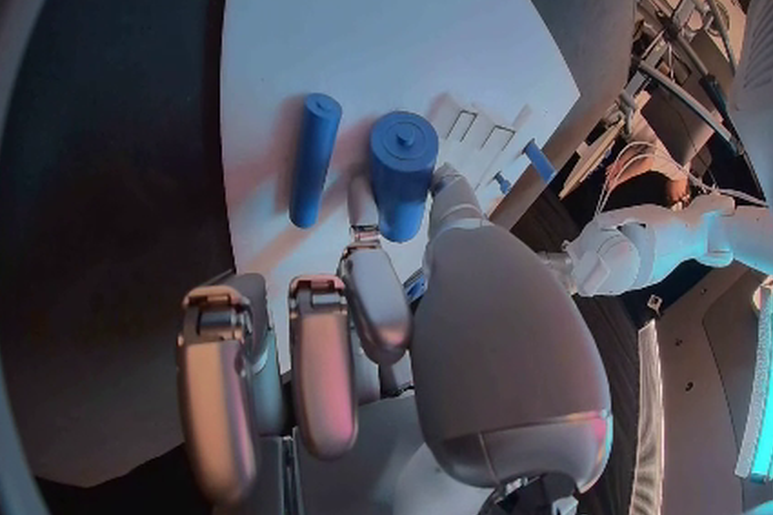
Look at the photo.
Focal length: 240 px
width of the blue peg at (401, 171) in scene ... 29 millimetres
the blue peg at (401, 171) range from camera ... 105 millimetres
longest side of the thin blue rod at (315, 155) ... 50 millimetres
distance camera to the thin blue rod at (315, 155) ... 85 millimetres
